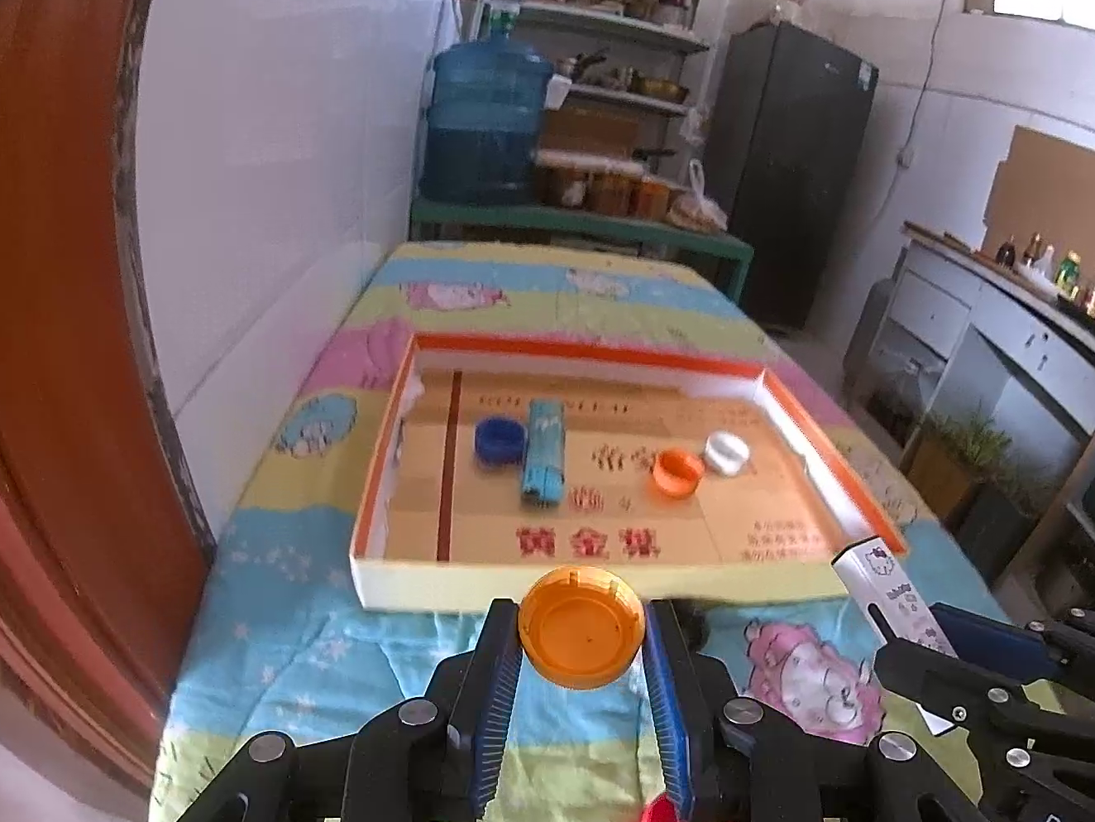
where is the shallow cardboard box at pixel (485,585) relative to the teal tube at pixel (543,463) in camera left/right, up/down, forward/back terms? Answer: 1.9 centimetres left, 5.4 centimetres down, 8.1 centimetres back
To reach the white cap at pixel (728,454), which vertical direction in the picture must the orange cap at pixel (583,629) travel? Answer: Up
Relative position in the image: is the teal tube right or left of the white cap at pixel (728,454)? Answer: Left
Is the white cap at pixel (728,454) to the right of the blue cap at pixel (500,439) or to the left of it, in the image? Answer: Right
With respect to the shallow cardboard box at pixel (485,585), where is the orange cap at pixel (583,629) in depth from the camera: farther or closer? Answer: Closer
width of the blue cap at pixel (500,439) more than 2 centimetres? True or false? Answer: True
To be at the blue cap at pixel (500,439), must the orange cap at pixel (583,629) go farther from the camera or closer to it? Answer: Farther
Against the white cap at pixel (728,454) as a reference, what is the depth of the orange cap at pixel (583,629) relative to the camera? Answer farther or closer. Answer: Closer
